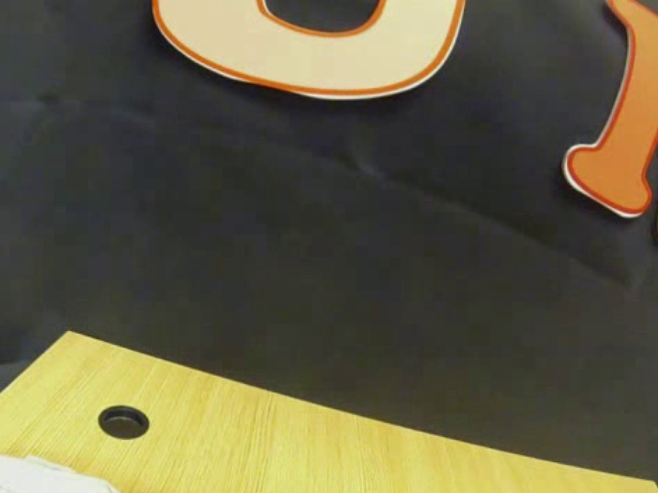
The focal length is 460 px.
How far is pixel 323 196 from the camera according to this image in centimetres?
42.1

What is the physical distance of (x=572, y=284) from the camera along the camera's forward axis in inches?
16.89

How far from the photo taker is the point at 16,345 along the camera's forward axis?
46.2cm

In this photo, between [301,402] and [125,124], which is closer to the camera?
[125,124]

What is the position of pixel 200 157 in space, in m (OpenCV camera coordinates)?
(-0.117, -0.101, 0.414)

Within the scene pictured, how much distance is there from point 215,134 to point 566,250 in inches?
14.38

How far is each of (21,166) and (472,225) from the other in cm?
46.3

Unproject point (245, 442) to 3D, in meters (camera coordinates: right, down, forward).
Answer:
(-0.085, 0.242, 0.440)

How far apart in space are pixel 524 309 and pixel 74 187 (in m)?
0.495

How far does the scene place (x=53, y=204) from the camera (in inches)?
16.68

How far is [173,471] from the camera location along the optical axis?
1.169ft

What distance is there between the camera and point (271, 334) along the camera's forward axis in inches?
19.33

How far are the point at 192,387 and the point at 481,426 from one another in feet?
1.280

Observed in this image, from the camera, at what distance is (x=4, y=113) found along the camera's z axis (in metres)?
0.363

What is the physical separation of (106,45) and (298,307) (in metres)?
0.372

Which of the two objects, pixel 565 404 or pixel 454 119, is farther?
pixel 565 404

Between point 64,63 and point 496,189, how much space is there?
43.8 cm

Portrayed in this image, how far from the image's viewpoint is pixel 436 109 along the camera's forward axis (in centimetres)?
38.8

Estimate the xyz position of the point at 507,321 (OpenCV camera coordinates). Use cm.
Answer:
(19.6, 7.9, 45.1)

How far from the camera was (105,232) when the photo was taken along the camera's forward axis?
445 millimetres
